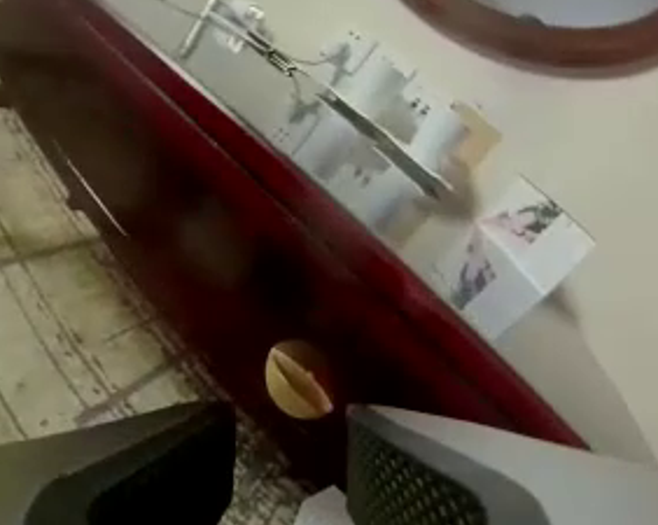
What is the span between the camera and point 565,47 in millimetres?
502

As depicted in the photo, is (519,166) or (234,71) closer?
(519,166)

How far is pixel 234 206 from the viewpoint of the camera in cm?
14.2

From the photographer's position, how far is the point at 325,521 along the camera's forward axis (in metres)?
0.68

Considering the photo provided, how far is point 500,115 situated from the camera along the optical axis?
582 millimetres

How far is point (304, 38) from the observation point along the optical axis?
0.65 m

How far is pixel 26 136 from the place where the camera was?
978 mm

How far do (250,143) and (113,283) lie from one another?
963mm

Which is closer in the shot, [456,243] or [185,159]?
[185,159]

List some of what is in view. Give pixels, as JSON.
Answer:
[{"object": "round brass knob", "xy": [297, 381]}]

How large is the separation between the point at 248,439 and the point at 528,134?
93.5 centimetres

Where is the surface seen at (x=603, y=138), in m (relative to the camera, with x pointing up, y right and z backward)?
(0.208, 0.498, -0.534)

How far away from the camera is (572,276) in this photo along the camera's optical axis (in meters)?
0.60

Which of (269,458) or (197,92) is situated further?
(269,458)

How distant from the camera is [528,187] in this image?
548mm

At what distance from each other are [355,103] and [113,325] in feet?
2.58

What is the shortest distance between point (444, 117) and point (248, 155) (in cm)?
46.5

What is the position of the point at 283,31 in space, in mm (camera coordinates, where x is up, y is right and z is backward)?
(495, -90, -657)
